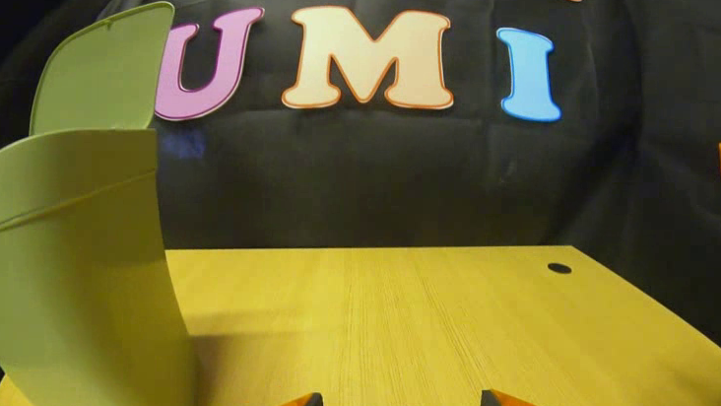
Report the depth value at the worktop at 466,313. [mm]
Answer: It's roughly 399 millimetres from the lens.
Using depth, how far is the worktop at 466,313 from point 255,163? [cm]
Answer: I'd say 53.4 centimetres.
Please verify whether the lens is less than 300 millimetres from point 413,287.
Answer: no
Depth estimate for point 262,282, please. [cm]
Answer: 50.7 centimetres or so.
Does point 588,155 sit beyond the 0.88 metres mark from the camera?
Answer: no
